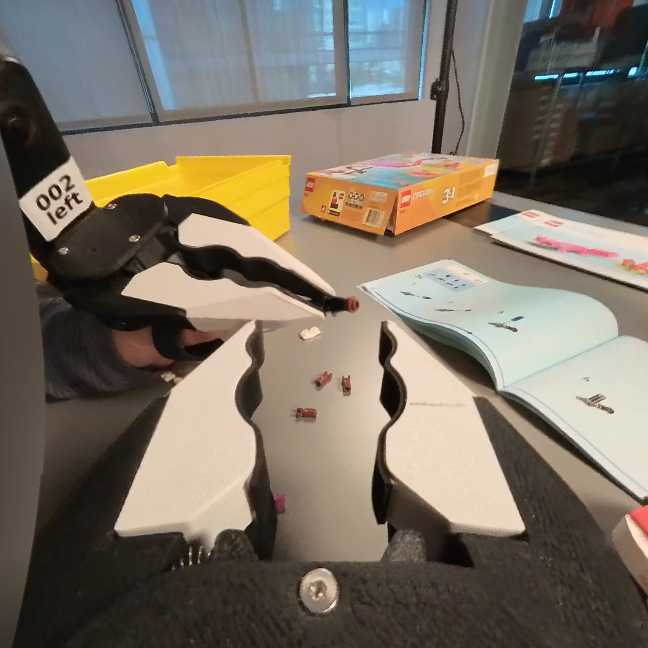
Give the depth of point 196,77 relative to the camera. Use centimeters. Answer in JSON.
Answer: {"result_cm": 258.2}
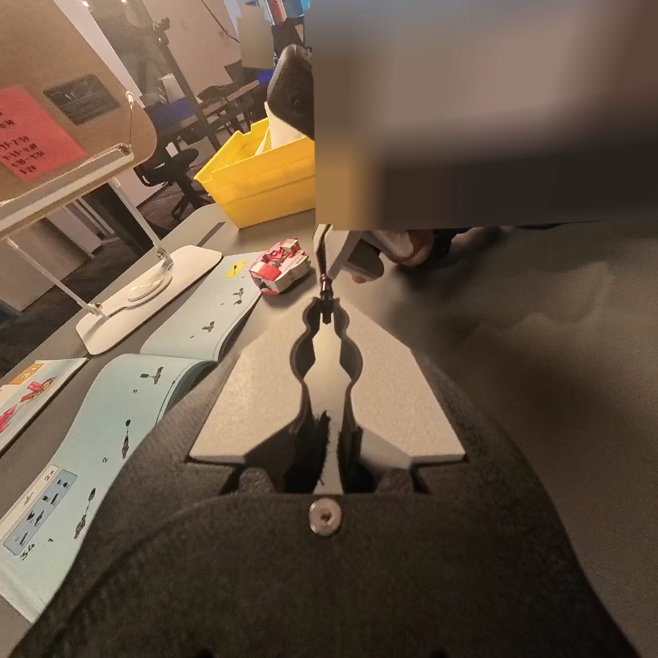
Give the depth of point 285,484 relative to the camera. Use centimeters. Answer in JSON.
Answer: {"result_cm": 17.5}
